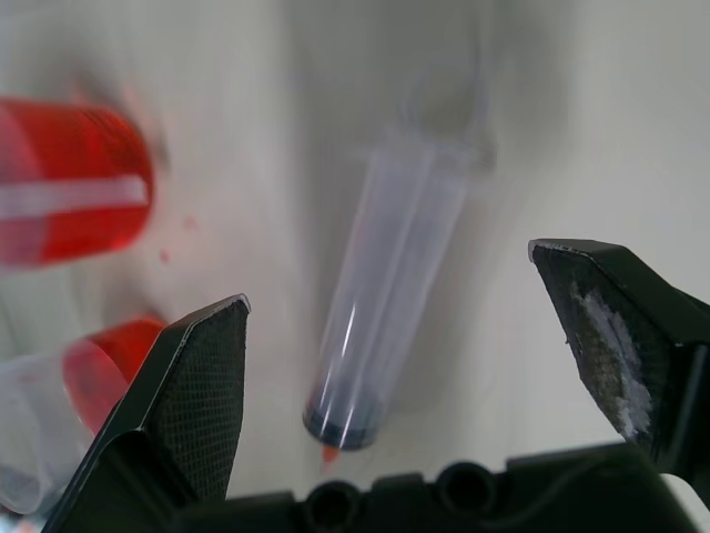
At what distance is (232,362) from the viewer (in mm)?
91

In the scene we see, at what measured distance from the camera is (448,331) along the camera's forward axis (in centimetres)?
17.1

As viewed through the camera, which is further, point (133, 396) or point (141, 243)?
point (141, 243)

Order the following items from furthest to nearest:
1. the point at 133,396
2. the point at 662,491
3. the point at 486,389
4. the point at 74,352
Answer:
the point at 74,352
the point at 486,389
the point at 133,396
the point at 662,491

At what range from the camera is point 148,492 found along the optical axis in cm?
6.1

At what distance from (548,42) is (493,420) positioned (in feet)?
0.450

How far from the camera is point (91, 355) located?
23.5 centimetres

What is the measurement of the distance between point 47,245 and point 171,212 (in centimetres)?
6.1

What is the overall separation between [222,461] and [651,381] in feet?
0.233

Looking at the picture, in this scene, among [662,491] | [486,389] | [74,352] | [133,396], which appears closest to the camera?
[662,491]

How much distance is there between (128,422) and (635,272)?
0.082 m

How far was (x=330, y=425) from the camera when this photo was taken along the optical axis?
0.668 ft

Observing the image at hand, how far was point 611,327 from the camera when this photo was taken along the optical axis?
7.2 centimetres

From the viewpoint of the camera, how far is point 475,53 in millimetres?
150

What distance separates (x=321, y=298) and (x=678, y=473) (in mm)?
148

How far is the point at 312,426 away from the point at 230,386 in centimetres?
13.3

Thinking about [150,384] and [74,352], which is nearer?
[150,384]

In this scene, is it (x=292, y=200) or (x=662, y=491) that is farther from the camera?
(x=292, y=200)

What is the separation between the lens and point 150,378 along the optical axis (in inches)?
2.69

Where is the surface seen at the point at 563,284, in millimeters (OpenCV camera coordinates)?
(44, 4, 90)

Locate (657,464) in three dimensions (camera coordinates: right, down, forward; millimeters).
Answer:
(46, 30, 64)

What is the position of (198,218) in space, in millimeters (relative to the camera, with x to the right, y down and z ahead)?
(-80, -26, 231)

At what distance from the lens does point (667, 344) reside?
6.0 cm
